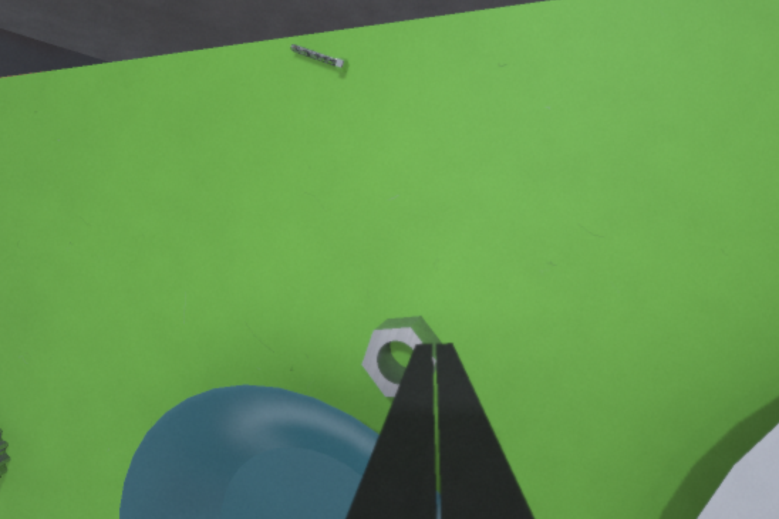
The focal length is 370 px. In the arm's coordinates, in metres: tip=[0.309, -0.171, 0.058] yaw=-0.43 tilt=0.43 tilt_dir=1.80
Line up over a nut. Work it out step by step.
Nut: pixel (384, 357)
Where the gripper would land: (453, 330)
Error right in the picture ≈ -0.026 m
Error up in the picture ≈ -0.011 m
Picture right, in the arm's axes = (cos(yaw), sin(yaw)) = (cos(-0.43), sin(-0.43)) = (0.909, -0.417)
Picture up, in the arm's axes = (-sin(yaw), cos(yaw)) = (0.417, 0.909)
Move = error right × picture right + error up × picture up = -0.026 × (0.909, -0.417) + (-0.011) × (0.417, 0.909) = (-0.028, 0.001) m
Target = tip + move = (0.309, -0.171) + (-0.028, 0.001) = (0.281, -0.170) m
Length of the move = √((-0.028)² + 0.001²) = 0.028 m
Lined up before the move (within 0.02 m)? 0.028 ≥ 0.02, so no
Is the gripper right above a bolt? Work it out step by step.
Bolt: pixel (337, 63)
Where the gripper would land: (453, 330)
Error right in the picture ≈ -0.042 m
Error up in the picture ≈ 0.104 m
Picture right, in the arm's axes = (cos(yaw), sin(yaw)) = (cos(-0.43), sin(-0.43)) = (0.909, -0.417)
Picture up, in the arm's axes = (-sin(yaw), cos(yaw)) = (0.417, 0.909)
Move = error right × picture right + error up × picture up = -0.042 × (0.909, -0.417) + 0.104 × (0.417, 0.909) = (0.005, 0.112) m
Target = tip + move = (0.309, -0.171) + (0.005, 0.112) = (0.314, -0.059) m
Length of the move = √(0.005² + 0.112²) = 0.112 m
Lined up (within 0.02 m)? 0.112 ≥ 0.02, so no
